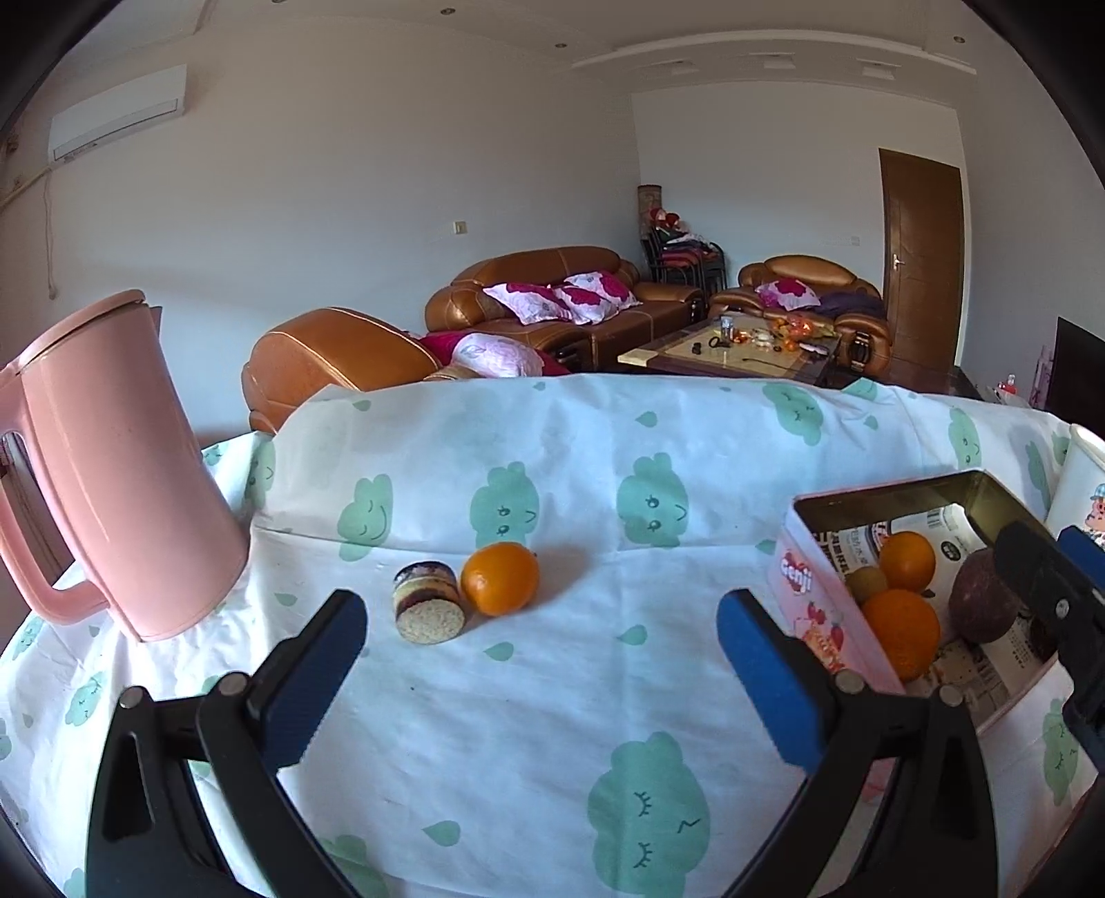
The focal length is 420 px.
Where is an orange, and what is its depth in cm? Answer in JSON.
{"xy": [501, 578], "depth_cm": 19.5}
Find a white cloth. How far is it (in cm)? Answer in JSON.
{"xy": [501, 762], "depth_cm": 13.7}
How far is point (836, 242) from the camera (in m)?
2.808
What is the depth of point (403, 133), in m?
1.880
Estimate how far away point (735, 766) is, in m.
0.120
